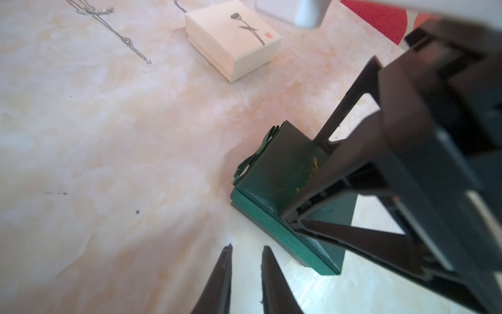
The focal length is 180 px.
**Question:** In the image, to move the green box at pixel (271, 173) to the white box at pixel (234, 41), is the direction down or up?
**Answer:** up

**Question:** Which horizontal side of the white box at pixel (234, 41) does the robot's hand occupy in the photo?
**Answer:** right

**Question:** Based on this photo, does the green box at pixel (271, 173) appear right of the end effector?
**Answer:** yes

**Question:** Does the white box at pixel (234, 41) lie farther from the camera than the green box at pixel (271, 173), or closer to it?
**Answer:** farther

